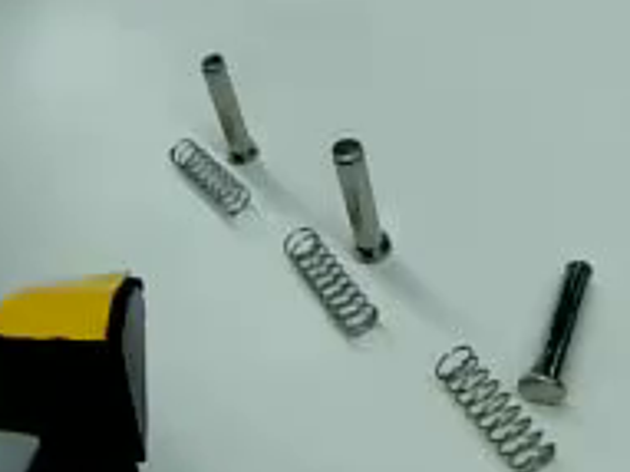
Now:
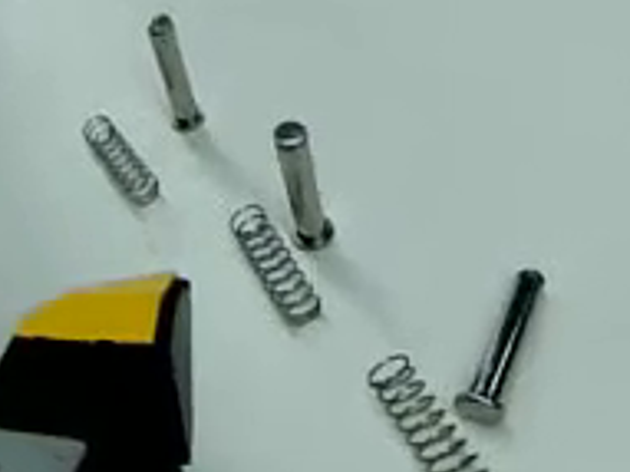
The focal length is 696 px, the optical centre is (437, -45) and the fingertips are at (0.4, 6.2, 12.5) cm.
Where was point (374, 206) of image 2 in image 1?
[427, 216]
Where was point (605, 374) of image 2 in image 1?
out of view
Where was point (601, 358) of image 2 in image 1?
out of view
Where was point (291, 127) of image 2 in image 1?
[348, 143]
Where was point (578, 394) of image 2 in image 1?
out of view
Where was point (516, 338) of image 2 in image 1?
[569, 324]
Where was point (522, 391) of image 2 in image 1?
[580, 371]
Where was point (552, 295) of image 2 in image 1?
[600, 284]
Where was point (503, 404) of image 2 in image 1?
[564, 383]
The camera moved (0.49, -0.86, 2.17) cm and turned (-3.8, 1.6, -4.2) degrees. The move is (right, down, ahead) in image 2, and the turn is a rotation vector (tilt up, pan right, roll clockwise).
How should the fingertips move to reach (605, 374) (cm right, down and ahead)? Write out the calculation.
Same point in image 1: out of view, so can't triangulate
Depth by eye ≈ 19.6 cm
Right of the camera ≈ 5.5 cm
Down from the camera ≈ 13.9 cm
From the fingertips = (right, down, depth) − fingertips = (5.5, 13.9, 19.6) − (0.4, 6.2, 12.5) = (5.1, 7.7, 7.1) cm
Would closing now pinch that exact spot? no
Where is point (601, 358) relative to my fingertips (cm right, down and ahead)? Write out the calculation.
Same point in image 1: out of view, so can't triangulate
Depth by eye ≈ 20.2 cm
Right of the camera ≈ 5.5 cm
Down from the camera ≈ 13.6 cm
From the fingertips = (right, down, depth) − fingertips = (5.5, 13.6, 20.2) − (0.4, 6.2, 12.5) = (5.1, 7.4, 7.7) cm
Would closing now pinch that exact spot? no
